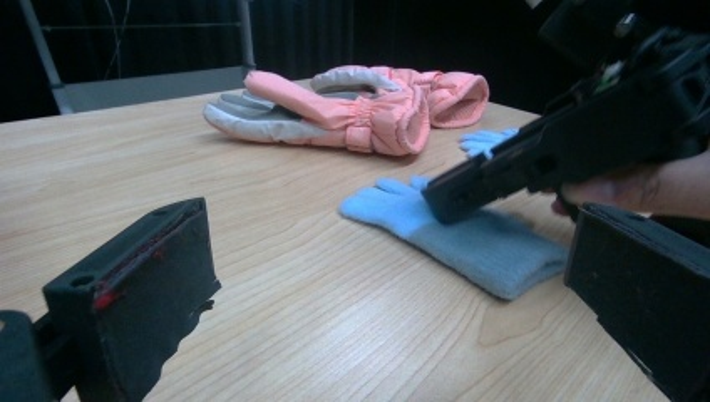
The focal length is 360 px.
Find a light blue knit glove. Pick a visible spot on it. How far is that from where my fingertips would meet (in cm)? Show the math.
Where the fingertips would meet: pixel (385, 225), depth ~ 11.4 cm
Light blue knit glove: pixel (486, 247), depth ~ 19.8 cm
Ahead = object depth - fingertip depth = 19.8 - 11.4 = 8.4 cm
Right of the fingertips ~ 6.2 cm
Down from the fingertips ~ 1.7 cm
Straight-line distance = sqrt(ahead**2 + right**2 + down**2) = sqrt(8.4**2 + 6.2**2 + 1.7**2) = 10.6 cm
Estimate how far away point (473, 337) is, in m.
0.162
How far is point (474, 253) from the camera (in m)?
0.193
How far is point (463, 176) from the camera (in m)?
0.198
